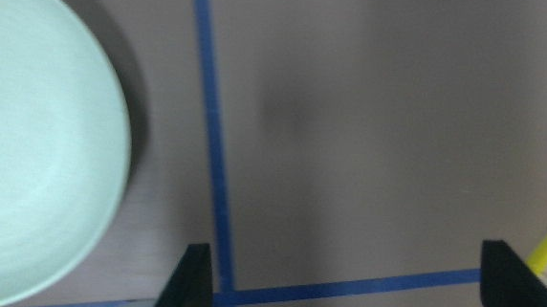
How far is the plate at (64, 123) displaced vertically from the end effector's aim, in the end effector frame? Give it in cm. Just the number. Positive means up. 3
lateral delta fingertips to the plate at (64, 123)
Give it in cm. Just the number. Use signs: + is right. -16
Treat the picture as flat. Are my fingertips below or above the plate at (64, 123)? below
